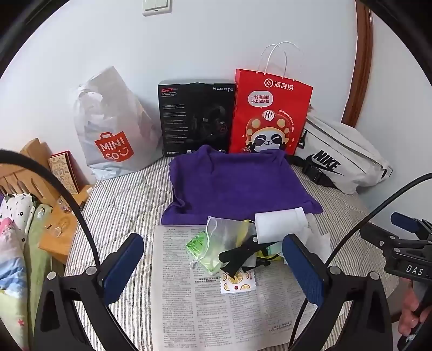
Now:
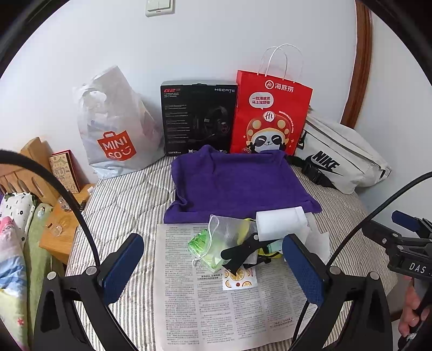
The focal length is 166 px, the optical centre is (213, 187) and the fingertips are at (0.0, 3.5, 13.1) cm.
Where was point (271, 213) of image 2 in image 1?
[270, 214]
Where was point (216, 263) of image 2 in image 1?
[214, 266]
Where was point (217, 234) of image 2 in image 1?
[215, 236]
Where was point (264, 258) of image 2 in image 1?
[263, 261]
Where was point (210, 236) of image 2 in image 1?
[208, 239]
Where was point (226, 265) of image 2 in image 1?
[224, 268]
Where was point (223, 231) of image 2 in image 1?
[222, 233]
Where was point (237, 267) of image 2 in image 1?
[235, 270]
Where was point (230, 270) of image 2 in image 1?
[229, 273]
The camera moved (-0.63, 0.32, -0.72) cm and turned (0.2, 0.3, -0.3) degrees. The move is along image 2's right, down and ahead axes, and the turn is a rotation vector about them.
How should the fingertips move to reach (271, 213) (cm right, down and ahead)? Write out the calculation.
Same point in image 1: (270, 214)
Lens distortion: small
Corrected for the turn = (270, 214) rotated by (-0.2, -0.3, 0.3) degrees = (269, 215)
Parallax in x = 269 − 271 = -2 px, too small to triangulate
Estimated depth ≈ 29.7 cm
Right of the camera ≈ 10.9 cm
Down from the camera ≈ 4.9 cm
Offset = (right, down, depth) − fingertips = (10.9, 4.9, 29.7) − (0.0, 3.5, 13.1) = (10.9, 1.4, 16.6) cm
Would the fingertips close on that exact spot? no
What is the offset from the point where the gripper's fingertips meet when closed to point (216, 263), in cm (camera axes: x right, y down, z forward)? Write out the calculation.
Same point in image 1: (214, 266)
Lens distortion: small
Corrected for the turn = (214, 266) rotated by (-0.2, -0.3, 0.3) degrees = (213, 267)
Parallax in y = 267 − 263 = 4 px, too small to triangulate
Estimated depth ≈ 27.1 cm
Right of the camera ≈ 0.5 cm
Down from the camera ≈ 13.5 cm
Offset = (right, down, depth) − fingertips = (0.5, 13.5, 27.1) − (0.0, 3.5, 13.1) = (0.5, 10.0, 14.0) cm
Would the fingertips close on that exact spot? no
